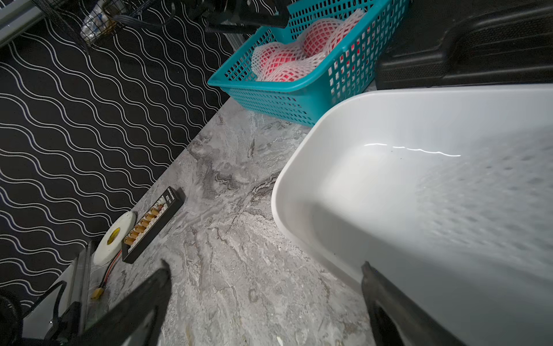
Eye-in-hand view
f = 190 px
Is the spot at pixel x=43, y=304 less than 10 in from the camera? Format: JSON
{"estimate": false}

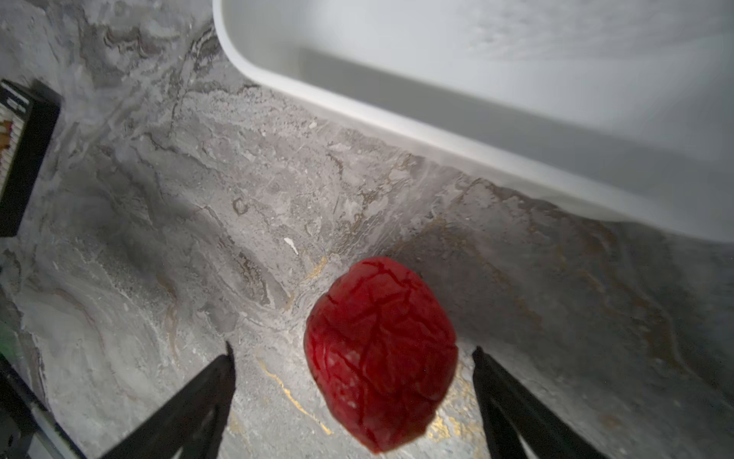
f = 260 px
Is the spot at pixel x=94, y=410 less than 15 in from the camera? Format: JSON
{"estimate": true}

